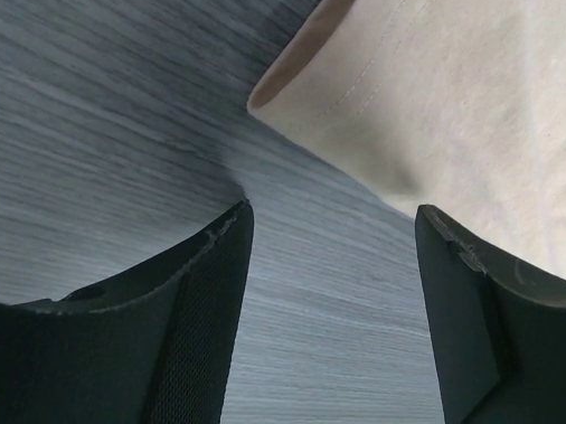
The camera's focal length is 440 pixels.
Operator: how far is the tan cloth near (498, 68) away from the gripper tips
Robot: around 87 millimetres
